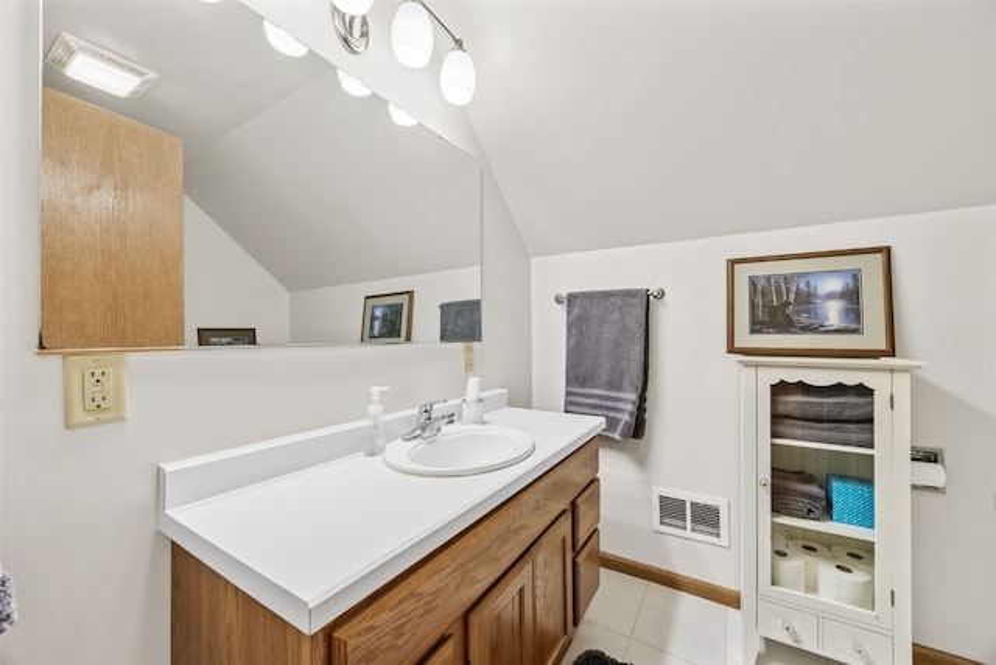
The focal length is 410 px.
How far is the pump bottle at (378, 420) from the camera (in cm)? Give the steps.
Edge pixels: (379, 385), (373, 456)
Real size: about 19.5 cm
Apparent size = sqrt((379 - 373)^2 + (456 - 385)^2) = 71 px
Distance from the camera = focal length * real size / apparent size = 410 * 19.5 / 71 = 112.6 cm
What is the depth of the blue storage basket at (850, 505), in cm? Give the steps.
Edge pixels: (850, 476), (850, 525)
Real size: about 15.7 cm
Apparent size = 525 - 476 = 49 px
Distance from the camera = focal length * real size / apparent size = 410 * 15.7 / 49 = 131.4 cm
